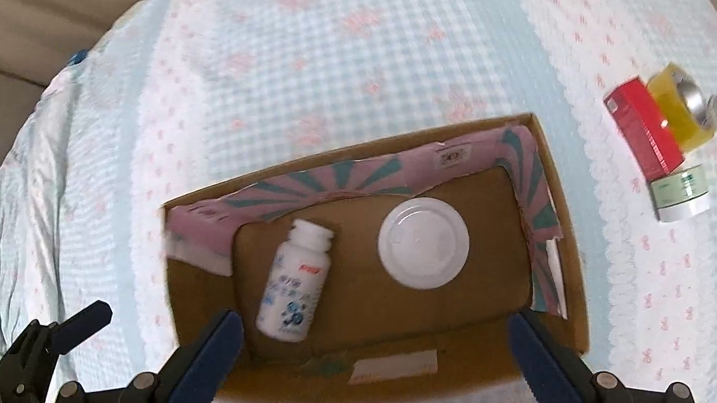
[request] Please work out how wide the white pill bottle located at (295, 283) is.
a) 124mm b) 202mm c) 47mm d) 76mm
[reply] c
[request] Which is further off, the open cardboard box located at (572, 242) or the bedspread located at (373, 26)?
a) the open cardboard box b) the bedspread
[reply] b
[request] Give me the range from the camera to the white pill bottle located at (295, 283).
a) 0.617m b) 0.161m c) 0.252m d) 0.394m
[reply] c
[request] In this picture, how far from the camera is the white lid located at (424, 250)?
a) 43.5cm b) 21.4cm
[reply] b
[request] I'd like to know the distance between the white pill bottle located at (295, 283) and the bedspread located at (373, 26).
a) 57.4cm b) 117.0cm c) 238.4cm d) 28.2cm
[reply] d
